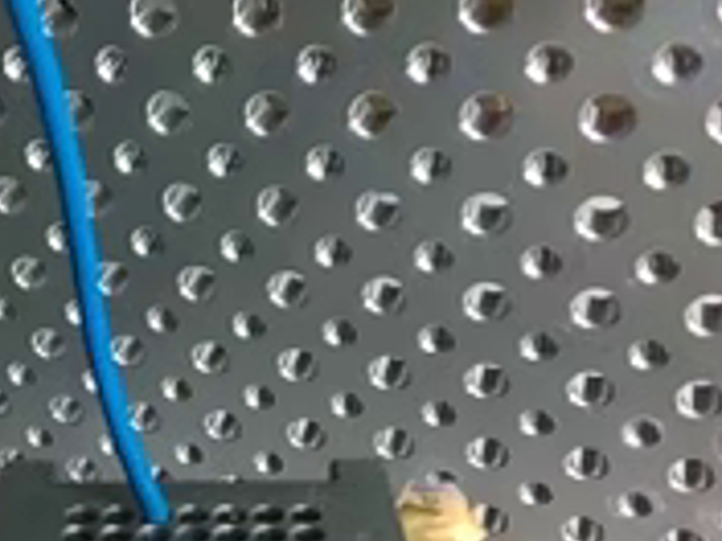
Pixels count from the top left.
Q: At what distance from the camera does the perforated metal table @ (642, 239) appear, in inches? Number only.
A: 9.2
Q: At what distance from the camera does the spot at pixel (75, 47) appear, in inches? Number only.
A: 9.2
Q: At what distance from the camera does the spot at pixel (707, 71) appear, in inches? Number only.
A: 8.5
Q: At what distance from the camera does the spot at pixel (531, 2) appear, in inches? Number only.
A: 8.4
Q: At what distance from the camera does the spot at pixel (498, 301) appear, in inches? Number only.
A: 9.9
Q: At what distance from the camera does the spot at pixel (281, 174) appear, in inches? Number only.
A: 9.5
